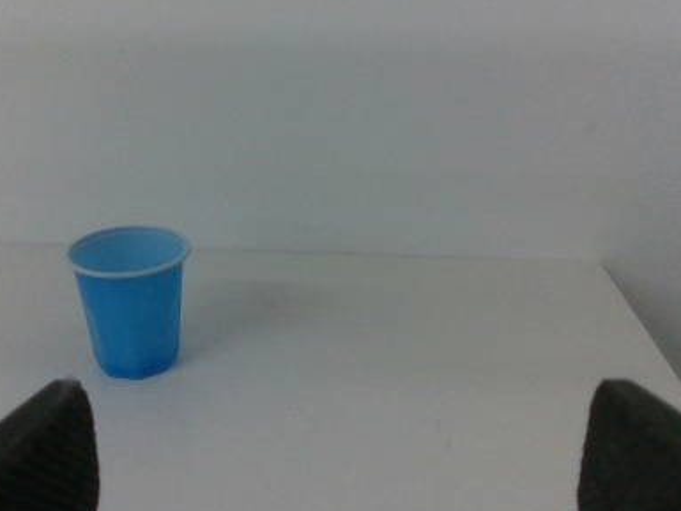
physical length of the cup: 9.4 centimetres
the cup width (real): 5.7 centimetres
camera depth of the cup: 50.9 centimetres
